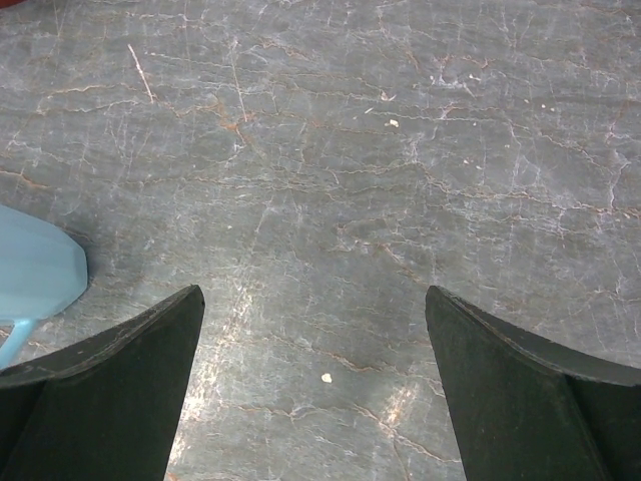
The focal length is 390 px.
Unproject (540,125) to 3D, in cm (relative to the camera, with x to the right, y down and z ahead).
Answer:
(17.3, -9.0, 30.2)

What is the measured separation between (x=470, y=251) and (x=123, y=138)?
301 millimetres

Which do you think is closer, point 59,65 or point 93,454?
point 93,454

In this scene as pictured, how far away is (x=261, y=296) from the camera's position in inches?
11.64

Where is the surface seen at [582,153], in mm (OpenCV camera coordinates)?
(200, -66, 294)

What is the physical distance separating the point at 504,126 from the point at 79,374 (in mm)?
322

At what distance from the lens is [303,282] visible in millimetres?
295

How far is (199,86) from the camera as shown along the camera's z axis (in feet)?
1.120

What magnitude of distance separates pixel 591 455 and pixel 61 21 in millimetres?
493

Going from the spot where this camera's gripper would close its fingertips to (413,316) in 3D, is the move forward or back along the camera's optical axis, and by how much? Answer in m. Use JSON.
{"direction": "forward", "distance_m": 0.132}

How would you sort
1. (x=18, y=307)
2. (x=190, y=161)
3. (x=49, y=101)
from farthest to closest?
1. (x=49, y=101)
2. (x=190, y=161)
3. (x=18, y=307)

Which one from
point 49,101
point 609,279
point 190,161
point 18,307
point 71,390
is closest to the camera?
point 71,390

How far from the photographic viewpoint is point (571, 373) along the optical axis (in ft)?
0.228

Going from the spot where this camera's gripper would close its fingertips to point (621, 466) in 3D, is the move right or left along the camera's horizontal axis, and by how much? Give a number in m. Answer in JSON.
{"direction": "right", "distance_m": 0.047}

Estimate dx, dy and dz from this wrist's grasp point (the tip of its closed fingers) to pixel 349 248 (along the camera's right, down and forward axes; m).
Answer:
(0.025, -0.016, 0.148)

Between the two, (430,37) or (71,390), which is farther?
(430,37)

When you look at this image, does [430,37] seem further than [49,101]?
No

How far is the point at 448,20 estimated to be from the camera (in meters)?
0.331

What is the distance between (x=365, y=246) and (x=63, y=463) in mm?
243

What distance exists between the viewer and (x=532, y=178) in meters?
0.294

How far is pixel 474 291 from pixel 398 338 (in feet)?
0.212

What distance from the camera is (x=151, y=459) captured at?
0.104 m

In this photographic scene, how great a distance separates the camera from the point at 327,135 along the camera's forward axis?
31.9 cm

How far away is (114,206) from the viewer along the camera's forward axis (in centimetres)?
32.5

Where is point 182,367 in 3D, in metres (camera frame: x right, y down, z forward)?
(-0.045, 0.041, 0.128)

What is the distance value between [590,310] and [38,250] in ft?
1.234

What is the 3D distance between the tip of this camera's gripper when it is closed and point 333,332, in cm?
14.3
